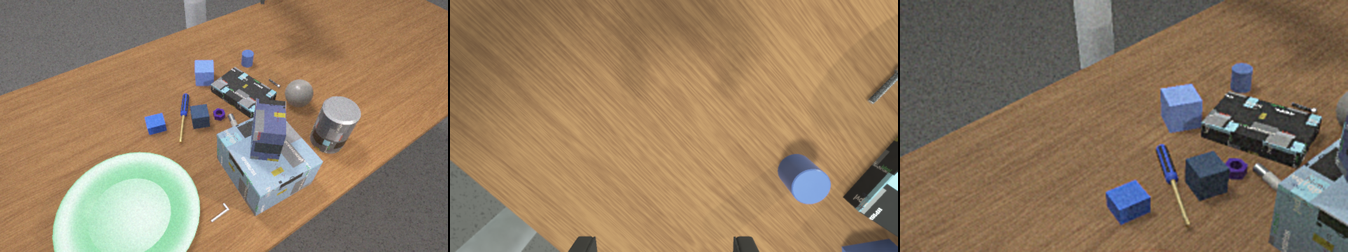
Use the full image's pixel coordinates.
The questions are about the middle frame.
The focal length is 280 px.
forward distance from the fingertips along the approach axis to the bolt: 13.4 centimetres
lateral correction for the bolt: right
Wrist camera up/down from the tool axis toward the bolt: up
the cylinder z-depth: 23.3 centimetres
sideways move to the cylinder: right by 10.8 centimetres
